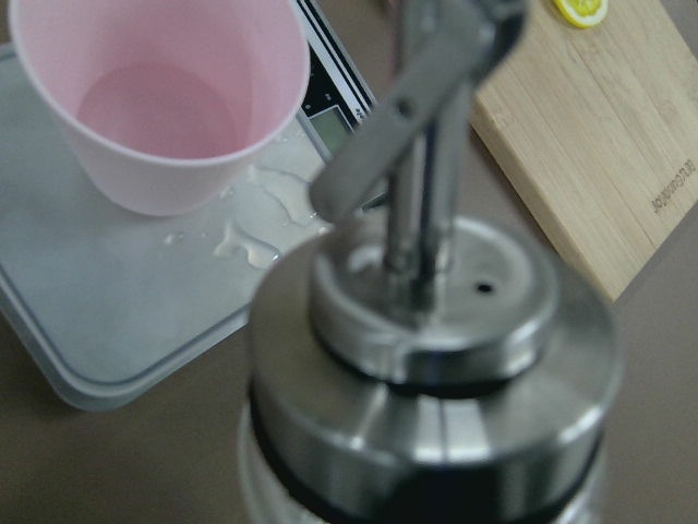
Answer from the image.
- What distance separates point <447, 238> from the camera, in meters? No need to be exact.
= 0.12
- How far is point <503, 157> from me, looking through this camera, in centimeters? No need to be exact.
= 33
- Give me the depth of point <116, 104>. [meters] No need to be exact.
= 0.19
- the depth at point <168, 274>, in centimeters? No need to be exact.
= 20
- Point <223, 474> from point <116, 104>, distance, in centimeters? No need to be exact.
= 17
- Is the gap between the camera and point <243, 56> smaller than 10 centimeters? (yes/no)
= No
